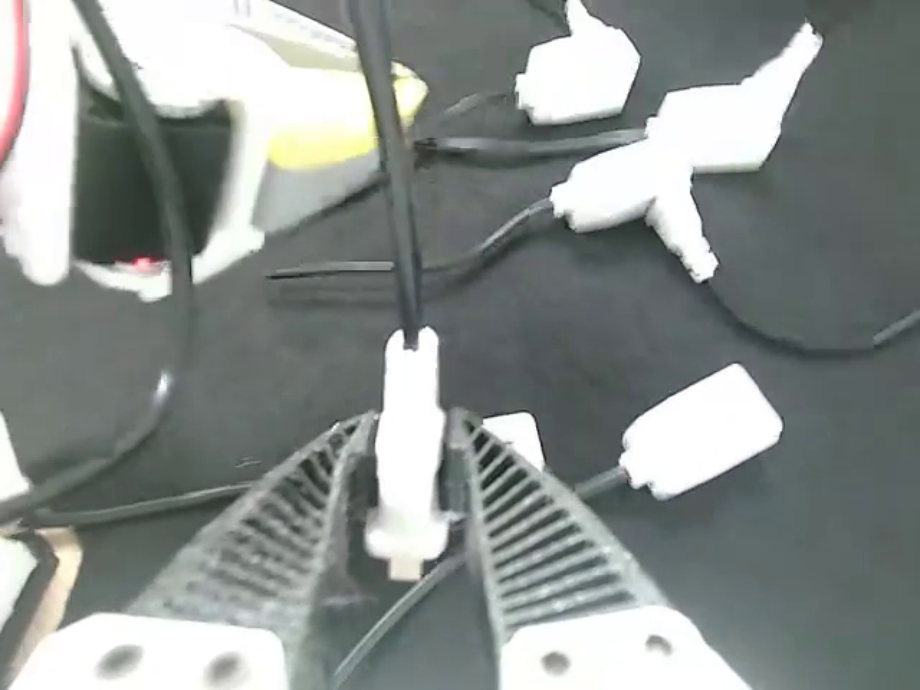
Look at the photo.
- Edge to edge, how wide is the small white plug seen at (713, 424)?
- I'd say 1.2 inches.
- How long is it, the small white plug seen at (713, 424)?
- 2.2 inches or so.
- What depth does the camera see the small white plug seen at (713, 424) at?
- I'd estimate 9.1 inches.
